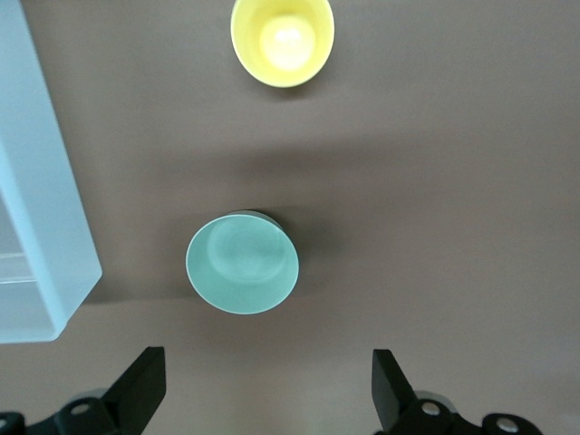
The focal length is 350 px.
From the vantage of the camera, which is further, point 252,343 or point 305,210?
point 252,343

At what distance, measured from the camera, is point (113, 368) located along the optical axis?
0.487m

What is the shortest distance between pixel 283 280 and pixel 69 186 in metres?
0.257

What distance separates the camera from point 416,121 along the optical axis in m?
0.362

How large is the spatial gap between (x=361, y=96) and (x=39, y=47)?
318 mm

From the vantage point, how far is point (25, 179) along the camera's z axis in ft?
1.022

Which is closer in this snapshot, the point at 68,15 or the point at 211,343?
the point at 68,15

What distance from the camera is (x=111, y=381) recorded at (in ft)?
1.631

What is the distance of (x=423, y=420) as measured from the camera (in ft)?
0.322

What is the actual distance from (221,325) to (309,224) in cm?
18.3

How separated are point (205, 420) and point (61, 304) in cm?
29.8

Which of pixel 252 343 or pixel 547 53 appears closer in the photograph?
pixel 547 53

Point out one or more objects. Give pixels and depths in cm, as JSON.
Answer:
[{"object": "cup", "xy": [282, 41], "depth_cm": 33.0}, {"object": "bowl", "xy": [242, 262], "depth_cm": 42.6}]

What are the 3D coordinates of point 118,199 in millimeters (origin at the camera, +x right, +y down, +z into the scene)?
(-197, -24, 395)

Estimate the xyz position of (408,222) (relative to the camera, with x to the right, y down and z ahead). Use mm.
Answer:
(133, 1, 404)

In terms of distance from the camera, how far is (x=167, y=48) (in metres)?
0.337

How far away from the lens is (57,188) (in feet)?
1.168

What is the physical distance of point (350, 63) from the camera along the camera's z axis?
0.342 m
